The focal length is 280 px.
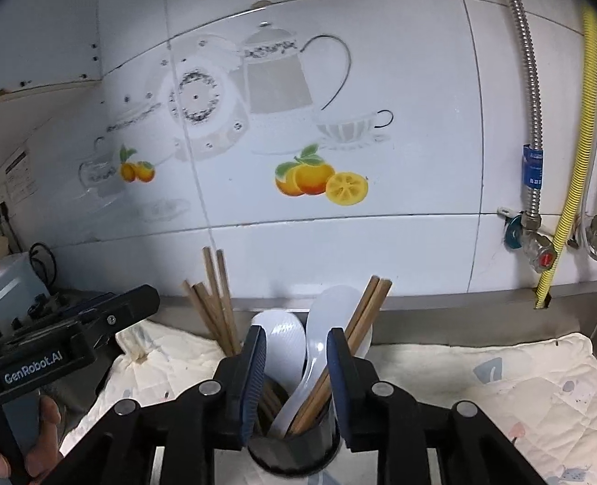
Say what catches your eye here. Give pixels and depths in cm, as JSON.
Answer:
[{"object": "holder", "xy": [293, 449], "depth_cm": 20.5}]

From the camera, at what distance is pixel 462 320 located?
0.310 meters

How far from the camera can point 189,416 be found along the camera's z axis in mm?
62

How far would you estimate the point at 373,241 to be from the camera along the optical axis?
0.319 meters

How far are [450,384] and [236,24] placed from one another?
502 mm

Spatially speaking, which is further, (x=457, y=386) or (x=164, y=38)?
(x=457, y=386)

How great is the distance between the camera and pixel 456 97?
0.228 metres

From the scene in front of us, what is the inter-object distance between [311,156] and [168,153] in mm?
178

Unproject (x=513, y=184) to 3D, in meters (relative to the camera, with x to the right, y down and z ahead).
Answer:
(0.245, -0.070, 0.250)

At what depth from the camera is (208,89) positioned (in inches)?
10.68

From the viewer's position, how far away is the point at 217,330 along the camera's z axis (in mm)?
271

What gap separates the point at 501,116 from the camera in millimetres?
222

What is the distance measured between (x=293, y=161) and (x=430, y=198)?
0.153 meters

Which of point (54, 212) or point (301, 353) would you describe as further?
point (54, 212)

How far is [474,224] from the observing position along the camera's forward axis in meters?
0.283

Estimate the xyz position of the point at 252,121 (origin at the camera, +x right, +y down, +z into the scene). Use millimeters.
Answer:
(-49, -131, 282)

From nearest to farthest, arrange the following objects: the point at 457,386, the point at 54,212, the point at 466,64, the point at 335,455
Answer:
the point at 466,64, the point at 335,455, the point at 457,386, the point at 54,212

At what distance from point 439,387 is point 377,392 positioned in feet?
1.044
